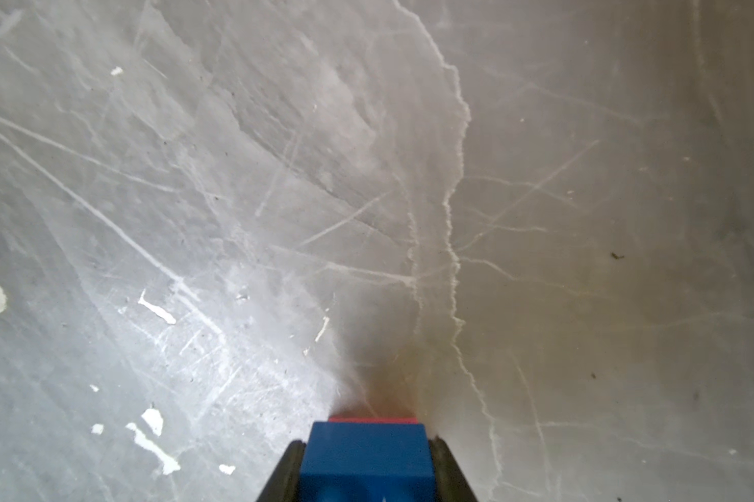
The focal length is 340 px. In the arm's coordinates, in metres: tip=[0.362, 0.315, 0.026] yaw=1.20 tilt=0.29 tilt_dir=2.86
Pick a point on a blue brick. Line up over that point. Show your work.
Blue brick: at (368, 467)
Where the gripper would land: (361, 458)
Gap right in the image ≈ 0.002 m
Gap up in the image ≈ 0.012 m (measured in the arm's xy plane; from this camera angle, the point appears below the landing spot)
Image right, in the arm's axes = (cos(yaw), sin(yaw)) = (cos(1.20), sin(1.20)) = (0.362, 0.932)
Image up, in the arm's axes = (-sin(yaw), cos(yaw)) = (-0.932, 0.362)
Move = gap right * image right + gap up * image up = 0.002 * (0.362, 0.932) + 0.012 * (-0.932, 0.362) = (-0.010, 0.006) m
Target = tip + move = (0.362, 0.315) + (-0.010, 0.006) = (0.352, 0.321) m
Length of the move = sqrt((-0.010)^2 + 0.006^2) = 0.012 m
Lined up before the move (within 0.02 m)? 0.012 < 0.02, so yes
